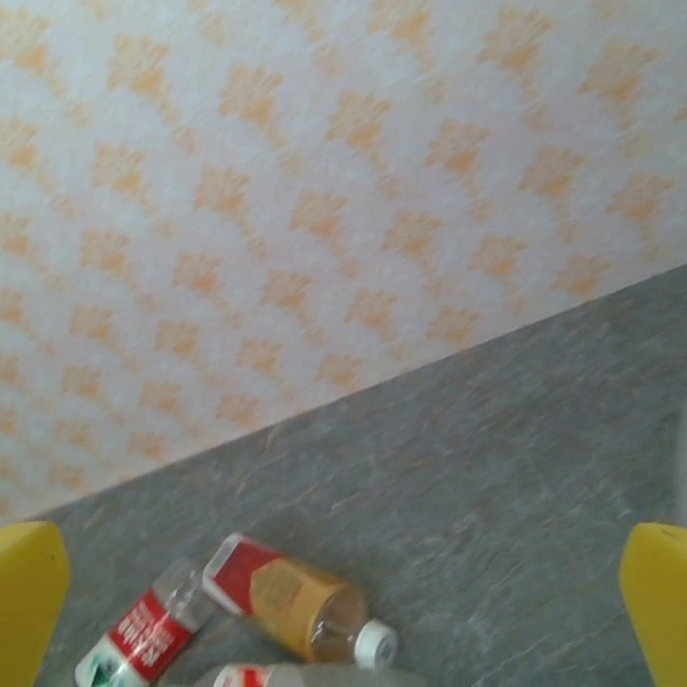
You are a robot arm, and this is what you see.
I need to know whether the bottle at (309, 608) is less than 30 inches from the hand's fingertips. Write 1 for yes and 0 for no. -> 1
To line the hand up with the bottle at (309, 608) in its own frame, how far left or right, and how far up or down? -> left 1.0 inches, then down 11.5 inches
